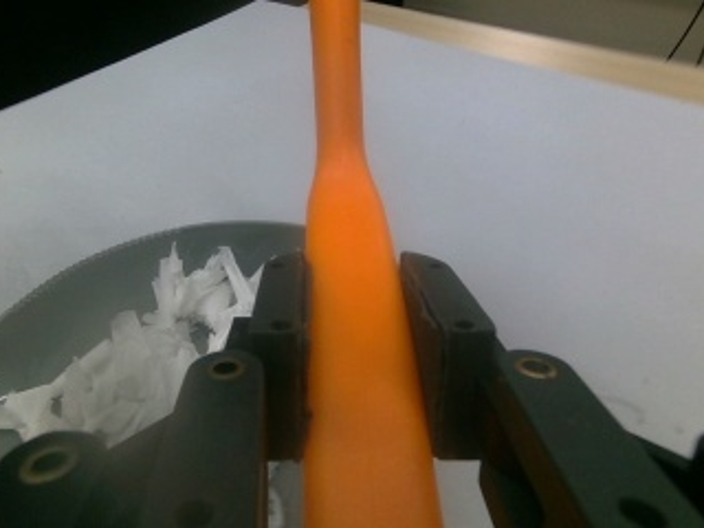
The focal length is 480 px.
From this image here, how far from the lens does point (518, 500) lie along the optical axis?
66mm

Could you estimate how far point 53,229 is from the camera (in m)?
0.249

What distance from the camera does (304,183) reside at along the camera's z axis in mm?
267

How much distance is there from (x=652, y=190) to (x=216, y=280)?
21.5 cm

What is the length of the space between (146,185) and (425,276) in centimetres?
22.8

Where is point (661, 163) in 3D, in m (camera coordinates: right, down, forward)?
(0.161, -0.052, 0.262)

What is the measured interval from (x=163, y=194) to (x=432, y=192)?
5.91 inches

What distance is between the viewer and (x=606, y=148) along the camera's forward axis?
27.4 cm

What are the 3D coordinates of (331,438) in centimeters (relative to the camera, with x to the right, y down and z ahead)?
(-0.4, 2.8, 7.7)

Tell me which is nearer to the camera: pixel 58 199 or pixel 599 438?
pixel 599 438

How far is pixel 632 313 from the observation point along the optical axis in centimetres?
19.4

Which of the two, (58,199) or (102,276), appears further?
(58,199)

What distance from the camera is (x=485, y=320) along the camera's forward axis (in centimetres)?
8.0

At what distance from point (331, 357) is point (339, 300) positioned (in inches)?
0.53

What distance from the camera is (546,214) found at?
9.43 inches

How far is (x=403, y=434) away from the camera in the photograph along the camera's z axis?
0.078 m

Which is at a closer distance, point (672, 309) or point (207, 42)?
point (672, 309)

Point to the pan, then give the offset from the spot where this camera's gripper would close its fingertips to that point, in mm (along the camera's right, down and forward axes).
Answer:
(69, 320), offset (-107, 15, 60)
